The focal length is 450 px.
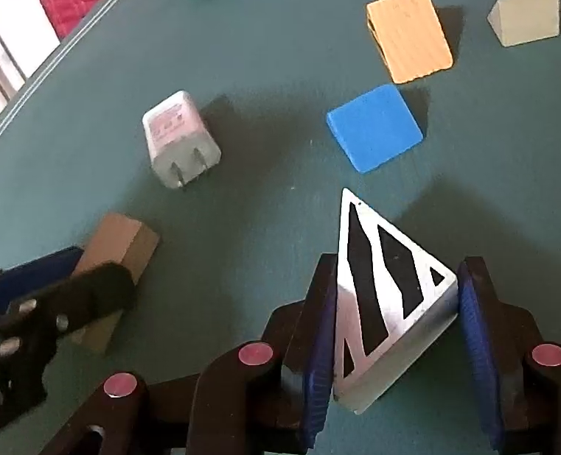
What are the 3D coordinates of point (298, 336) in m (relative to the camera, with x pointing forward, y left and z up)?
(0.091, -0.003, -0.022)

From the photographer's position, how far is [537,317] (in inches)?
4.58

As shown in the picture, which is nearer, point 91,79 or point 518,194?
point 518,194

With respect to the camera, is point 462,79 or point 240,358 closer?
point 240,358

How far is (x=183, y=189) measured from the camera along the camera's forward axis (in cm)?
21.1

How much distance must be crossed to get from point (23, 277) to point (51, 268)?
0.048ft

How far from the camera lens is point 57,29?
0.82m

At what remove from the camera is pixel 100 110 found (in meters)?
0.30

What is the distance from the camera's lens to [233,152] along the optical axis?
0.21 meters

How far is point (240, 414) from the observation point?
72 mm

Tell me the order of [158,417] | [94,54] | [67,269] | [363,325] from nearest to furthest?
[158,417] < [363,325] < [67,269] < [94,54]

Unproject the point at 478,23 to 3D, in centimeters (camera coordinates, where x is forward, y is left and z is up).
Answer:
(19.7, -9.7, 10.3)

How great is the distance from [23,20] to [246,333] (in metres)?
1.91

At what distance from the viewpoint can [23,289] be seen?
0.573 feet

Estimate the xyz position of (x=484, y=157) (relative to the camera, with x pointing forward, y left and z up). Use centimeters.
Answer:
(15.4, -7.5, 2.5)

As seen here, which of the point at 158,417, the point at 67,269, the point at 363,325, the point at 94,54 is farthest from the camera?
the point at 94,54

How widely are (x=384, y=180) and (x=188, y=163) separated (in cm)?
8.9

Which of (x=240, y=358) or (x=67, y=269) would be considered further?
(x=67, y=269)

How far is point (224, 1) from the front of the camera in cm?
32.2

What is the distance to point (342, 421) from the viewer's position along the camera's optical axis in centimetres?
12.6

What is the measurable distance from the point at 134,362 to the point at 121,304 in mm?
23

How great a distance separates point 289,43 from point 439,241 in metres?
0.16

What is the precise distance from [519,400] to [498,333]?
0.02 m
